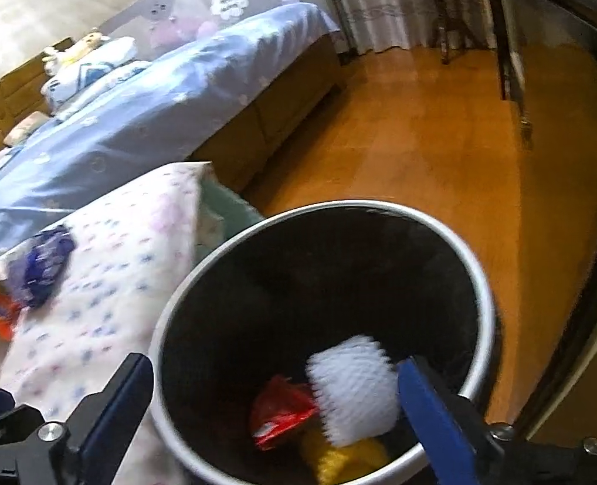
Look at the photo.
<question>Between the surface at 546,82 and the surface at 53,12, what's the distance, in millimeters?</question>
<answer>3451</answer>
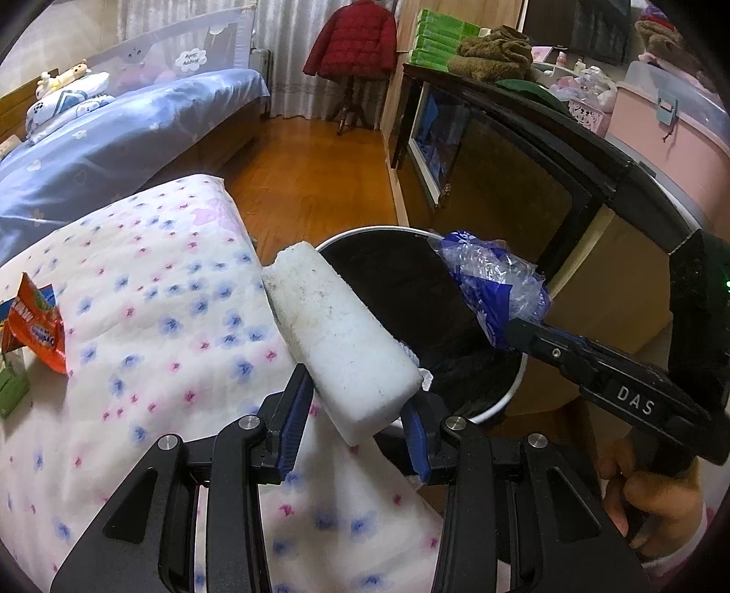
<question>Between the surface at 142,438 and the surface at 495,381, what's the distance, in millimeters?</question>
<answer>256</answer>
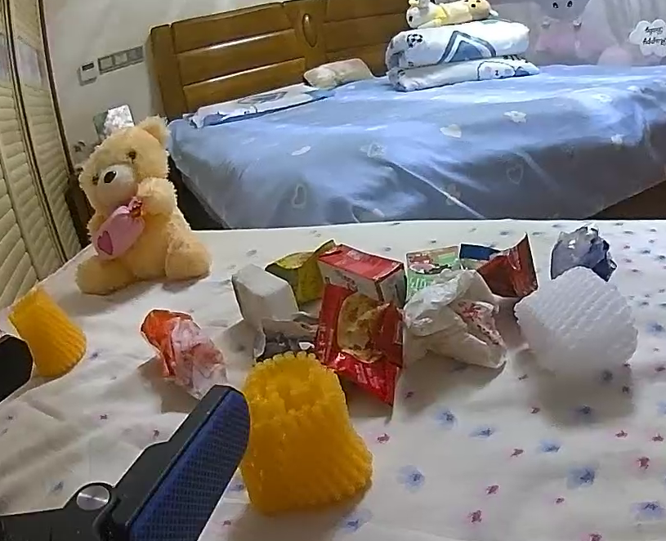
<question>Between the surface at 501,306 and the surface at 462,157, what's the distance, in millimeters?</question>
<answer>479</answer>
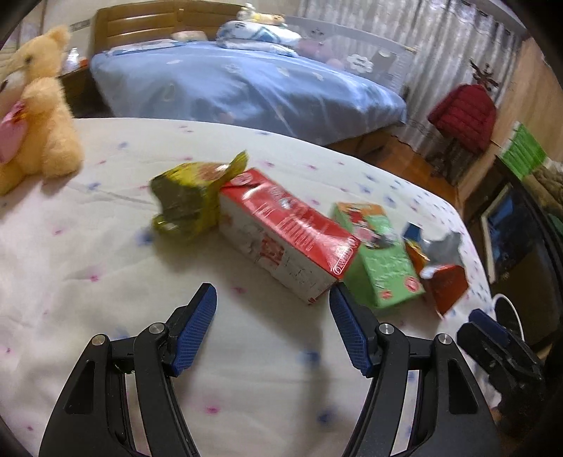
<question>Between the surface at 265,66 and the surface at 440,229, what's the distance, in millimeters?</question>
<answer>494</answer>
